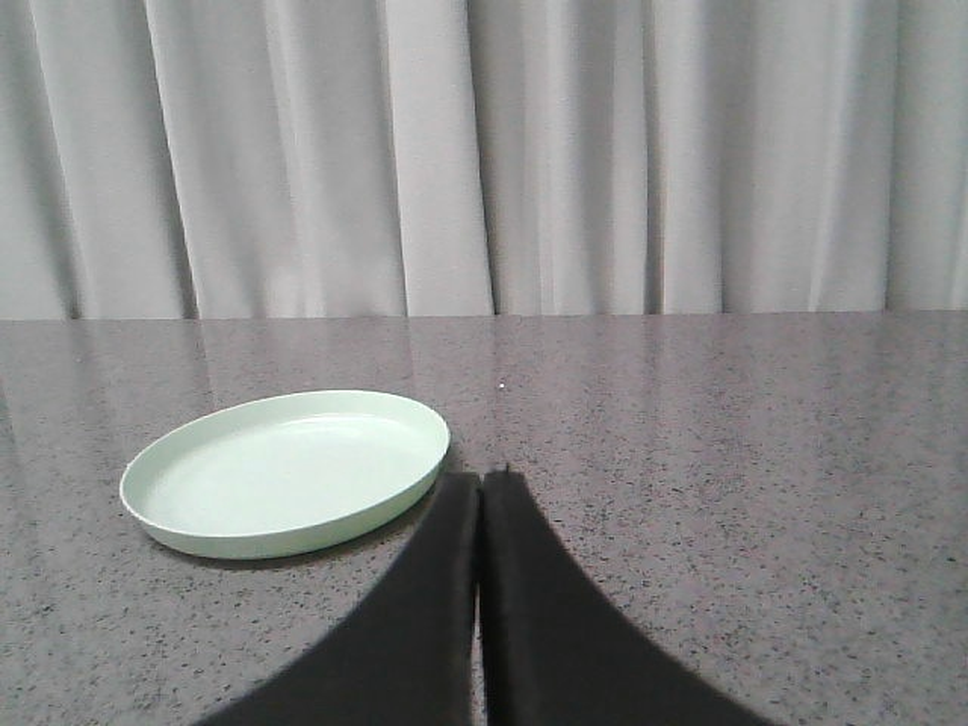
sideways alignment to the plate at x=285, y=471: 117 mm to the left
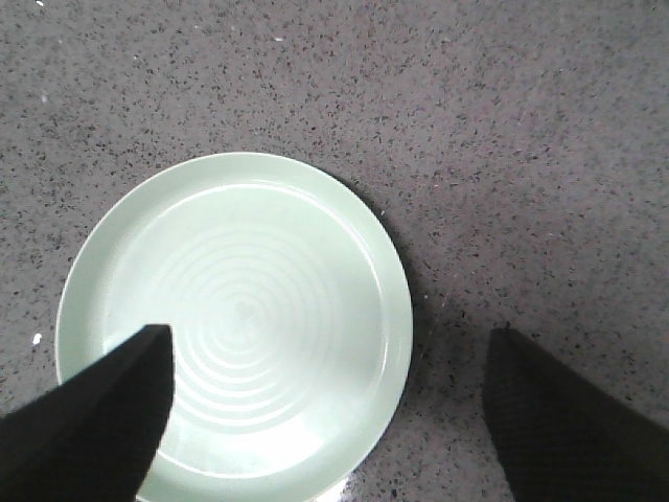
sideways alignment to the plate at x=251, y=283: 44 mm to the left
